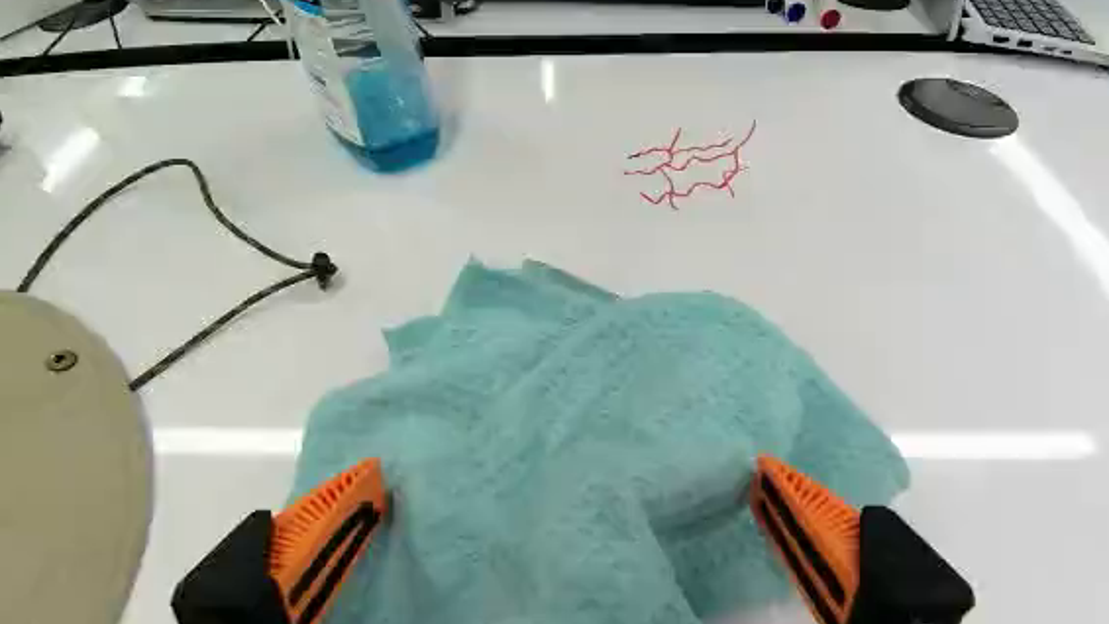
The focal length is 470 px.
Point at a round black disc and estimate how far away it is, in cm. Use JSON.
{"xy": [958, 106], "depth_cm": 36.7}
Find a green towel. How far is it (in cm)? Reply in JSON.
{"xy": [566, 430], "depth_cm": 18.6}
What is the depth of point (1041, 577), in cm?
17.9
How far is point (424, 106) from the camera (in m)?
0.30
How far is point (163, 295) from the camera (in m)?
0.26
